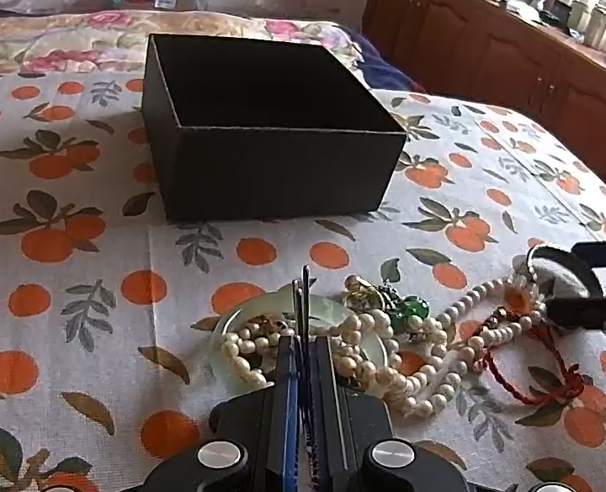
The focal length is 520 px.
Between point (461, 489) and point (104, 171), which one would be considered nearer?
point (461, 489)

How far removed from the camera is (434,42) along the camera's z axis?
73.68 inches

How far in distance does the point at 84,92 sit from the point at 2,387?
0.246m

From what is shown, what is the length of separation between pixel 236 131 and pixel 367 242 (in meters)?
0.100

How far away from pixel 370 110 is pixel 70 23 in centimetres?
118.8

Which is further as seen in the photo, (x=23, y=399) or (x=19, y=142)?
(x=19, y=142)

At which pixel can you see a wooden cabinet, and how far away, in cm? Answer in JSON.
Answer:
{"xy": [541, 71], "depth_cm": 143.7}

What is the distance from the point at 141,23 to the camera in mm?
1246

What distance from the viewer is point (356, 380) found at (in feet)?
0.640

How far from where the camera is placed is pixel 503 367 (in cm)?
24.0

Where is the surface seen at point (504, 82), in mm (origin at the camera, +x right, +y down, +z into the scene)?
(679, -547, 1586)

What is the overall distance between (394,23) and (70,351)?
220.4cm

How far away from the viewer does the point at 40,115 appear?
310 millimetres

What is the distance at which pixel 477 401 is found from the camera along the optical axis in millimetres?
220

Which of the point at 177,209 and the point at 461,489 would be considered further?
the point at 177,209

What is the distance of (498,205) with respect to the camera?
1.179 ft

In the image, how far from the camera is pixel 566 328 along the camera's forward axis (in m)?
0.271

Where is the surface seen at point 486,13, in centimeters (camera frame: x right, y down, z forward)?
(64.8, -81.0, 160.6)

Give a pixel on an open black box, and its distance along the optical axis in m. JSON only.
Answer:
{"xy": [270, 135], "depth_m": 0.245}
